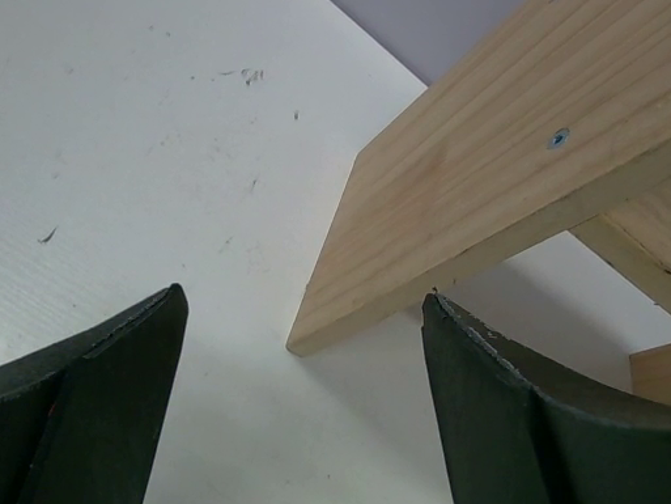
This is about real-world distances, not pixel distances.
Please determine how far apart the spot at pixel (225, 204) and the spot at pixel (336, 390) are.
14.8 cm
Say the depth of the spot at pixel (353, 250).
33.0 cm
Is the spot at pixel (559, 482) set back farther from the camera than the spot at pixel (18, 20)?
no
